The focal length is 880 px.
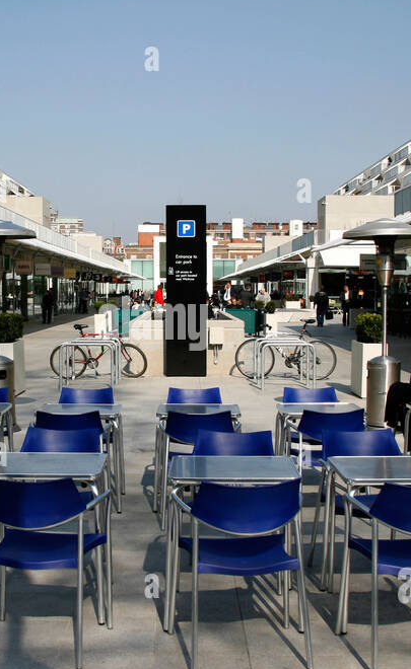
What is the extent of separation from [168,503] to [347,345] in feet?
65.1

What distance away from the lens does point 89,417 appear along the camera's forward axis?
6.48 m

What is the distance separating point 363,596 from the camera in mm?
4957

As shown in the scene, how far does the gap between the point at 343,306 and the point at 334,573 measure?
33.7 metres

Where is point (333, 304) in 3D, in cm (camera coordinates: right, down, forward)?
(657, -151, 4623)

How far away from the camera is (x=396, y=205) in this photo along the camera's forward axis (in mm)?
27088

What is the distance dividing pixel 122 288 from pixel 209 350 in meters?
50.0

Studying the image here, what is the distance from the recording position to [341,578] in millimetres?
4767

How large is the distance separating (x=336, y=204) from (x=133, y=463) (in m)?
33.2

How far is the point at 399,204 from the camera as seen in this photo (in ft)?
88.1

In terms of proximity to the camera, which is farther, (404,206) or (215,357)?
(404,206)

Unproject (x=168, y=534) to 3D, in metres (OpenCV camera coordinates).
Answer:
(-0.19, 1.06, 4.62)

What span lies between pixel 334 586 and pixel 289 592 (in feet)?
1.01

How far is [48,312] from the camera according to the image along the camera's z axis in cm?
3634

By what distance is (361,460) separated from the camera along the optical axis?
196 inches

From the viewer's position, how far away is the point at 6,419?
7997mm

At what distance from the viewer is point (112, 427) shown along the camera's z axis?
21.8 ft

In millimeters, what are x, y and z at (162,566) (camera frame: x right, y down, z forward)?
(-261, 1416, 5326)

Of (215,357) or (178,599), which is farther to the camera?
(215,357)

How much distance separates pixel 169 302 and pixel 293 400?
7837mm

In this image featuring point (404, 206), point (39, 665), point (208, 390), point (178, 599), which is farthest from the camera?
point (404, 206)

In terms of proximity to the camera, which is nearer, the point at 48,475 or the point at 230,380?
the point at 48,475

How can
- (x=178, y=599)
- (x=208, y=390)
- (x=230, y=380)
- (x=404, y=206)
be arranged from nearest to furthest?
(x=178, y=599) → (x=208, y=390) → (x=230, y=380) → (x=404, y=206)
